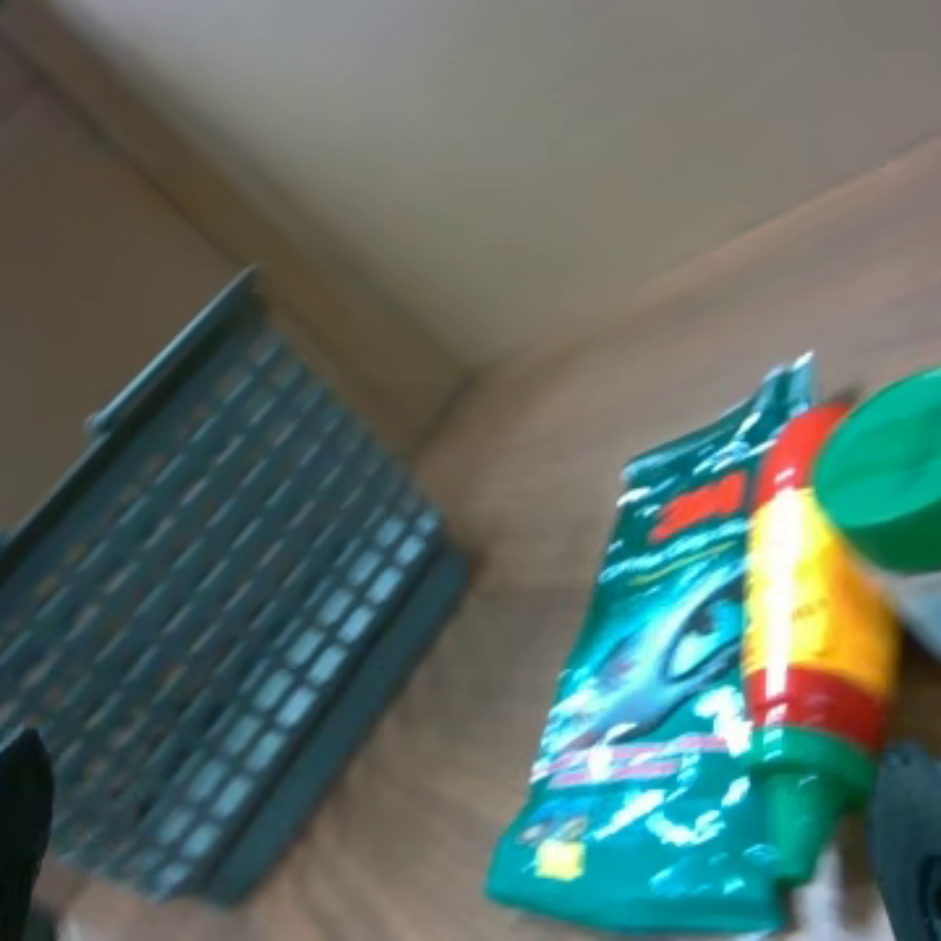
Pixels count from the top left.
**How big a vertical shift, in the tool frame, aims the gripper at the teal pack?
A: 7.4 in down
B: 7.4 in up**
A

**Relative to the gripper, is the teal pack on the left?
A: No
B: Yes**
A

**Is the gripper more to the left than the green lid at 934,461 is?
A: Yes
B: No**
A

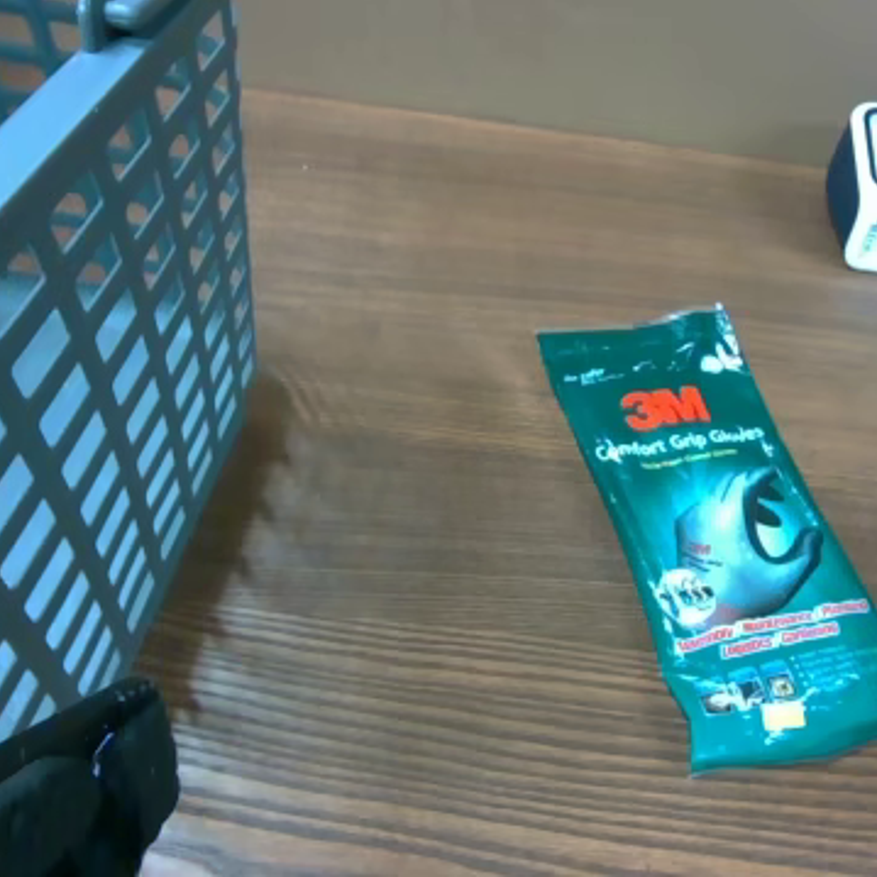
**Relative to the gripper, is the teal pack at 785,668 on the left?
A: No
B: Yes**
A

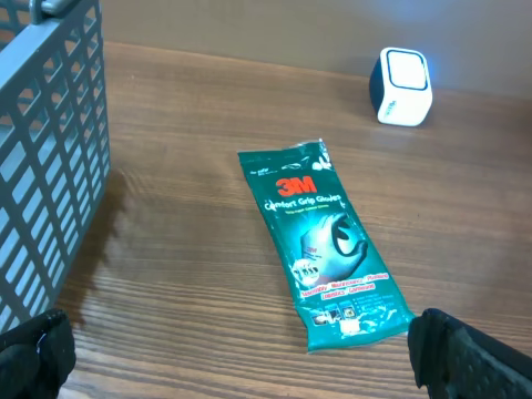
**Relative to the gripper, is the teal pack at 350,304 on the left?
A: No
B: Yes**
A

